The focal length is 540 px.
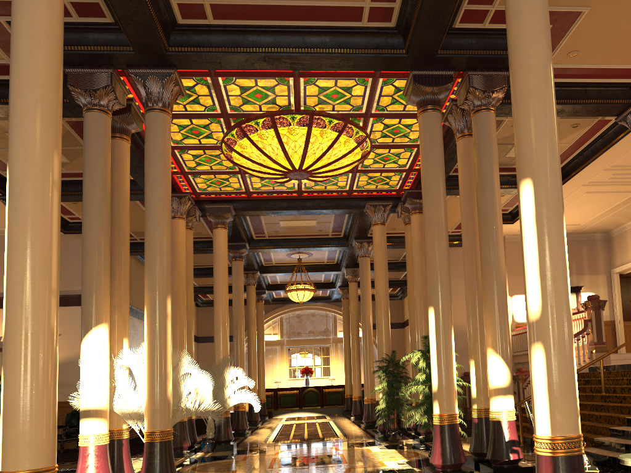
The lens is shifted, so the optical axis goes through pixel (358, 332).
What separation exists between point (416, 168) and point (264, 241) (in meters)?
6.79

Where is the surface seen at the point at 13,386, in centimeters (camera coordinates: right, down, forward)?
(-239, 38, 372)

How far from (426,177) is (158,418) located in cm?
500

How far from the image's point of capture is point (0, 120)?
9123mm

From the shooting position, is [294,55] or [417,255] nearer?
[294,55]

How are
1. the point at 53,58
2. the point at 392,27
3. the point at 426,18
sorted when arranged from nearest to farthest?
the point at 53,58 → the point at 426,18 → the point at 392,27

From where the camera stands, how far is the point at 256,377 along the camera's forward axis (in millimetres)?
20246

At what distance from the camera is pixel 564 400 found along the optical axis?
4082 millimetres

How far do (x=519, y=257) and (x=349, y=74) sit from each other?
12.2m

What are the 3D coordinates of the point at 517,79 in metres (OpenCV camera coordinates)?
(1.29, -2.08, 4.42)

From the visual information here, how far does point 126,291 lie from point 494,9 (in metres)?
6.45

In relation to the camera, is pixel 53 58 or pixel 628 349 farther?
pixel 628 349

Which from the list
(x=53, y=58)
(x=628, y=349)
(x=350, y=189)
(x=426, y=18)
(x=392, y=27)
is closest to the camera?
(x=53, y=58)

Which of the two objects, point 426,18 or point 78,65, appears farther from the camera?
point 78,65

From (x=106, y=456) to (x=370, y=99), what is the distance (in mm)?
6821

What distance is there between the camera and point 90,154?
733cm

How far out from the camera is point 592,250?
19166mm

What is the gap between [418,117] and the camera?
8009mm

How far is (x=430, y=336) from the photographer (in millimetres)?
7671

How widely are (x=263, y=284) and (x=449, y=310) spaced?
54.7ft

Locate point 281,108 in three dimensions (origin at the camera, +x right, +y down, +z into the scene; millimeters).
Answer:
(-1367, -3848, 9205)

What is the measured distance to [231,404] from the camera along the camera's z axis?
12.3 meters

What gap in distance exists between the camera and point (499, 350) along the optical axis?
7.61 m
